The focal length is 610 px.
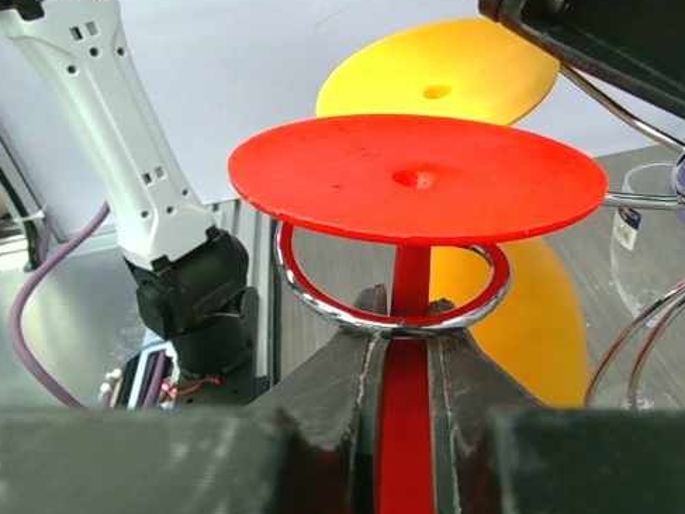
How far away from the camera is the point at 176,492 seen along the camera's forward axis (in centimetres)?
3.3

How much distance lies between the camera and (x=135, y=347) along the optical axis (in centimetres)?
65.2

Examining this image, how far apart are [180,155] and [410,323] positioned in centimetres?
75.2

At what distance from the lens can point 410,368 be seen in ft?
0.348

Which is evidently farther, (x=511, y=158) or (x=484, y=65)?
(x=484, y=65)

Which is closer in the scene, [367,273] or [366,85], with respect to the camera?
[366,85]

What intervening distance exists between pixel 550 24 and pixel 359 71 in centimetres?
8.8

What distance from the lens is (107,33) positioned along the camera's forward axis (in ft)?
1.386

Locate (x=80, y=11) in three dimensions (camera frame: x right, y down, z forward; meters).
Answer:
(-0.166, -0.158, 0.409)

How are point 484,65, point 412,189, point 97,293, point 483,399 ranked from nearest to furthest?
point 483,399 → point 412,189 → point 484,65 → point 97,293

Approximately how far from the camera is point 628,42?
120 millimetres

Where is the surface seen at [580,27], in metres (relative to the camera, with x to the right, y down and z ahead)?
(0.051, -0.049, 0.123)

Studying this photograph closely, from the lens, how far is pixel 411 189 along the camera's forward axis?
0.114 m

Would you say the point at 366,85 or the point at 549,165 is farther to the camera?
the point at 366,85

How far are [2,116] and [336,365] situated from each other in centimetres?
79.2

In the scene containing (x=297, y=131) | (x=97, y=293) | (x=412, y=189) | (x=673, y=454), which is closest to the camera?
(x=673, y=454)

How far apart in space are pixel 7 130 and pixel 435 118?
0.764 metres

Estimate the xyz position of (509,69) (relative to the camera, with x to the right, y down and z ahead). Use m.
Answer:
(0.051, -0.056, 0.177)

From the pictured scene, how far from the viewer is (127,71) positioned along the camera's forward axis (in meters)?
0.438

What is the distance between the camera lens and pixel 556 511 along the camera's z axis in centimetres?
3.0

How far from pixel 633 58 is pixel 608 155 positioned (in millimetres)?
811

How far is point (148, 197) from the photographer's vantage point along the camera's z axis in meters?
0.469

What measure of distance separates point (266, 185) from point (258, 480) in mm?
85
